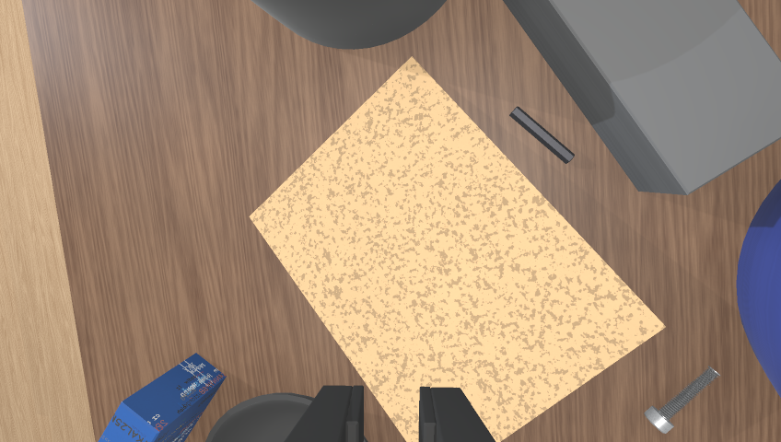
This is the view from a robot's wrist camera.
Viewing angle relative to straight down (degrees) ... 12
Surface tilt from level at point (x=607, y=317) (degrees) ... 12
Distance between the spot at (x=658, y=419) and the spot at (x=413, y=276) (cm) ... 13.3
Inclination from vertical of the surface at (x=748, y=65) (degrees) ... 90
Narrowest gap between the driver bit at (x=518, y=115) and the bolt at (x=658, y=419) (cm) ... 11.5
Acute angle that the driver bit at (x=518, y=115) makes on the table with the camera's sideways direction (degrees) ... 41
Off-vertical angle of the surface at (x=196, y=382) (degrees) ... 0
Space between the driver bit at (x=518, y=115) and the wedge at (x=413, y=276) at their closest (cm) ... 1.5
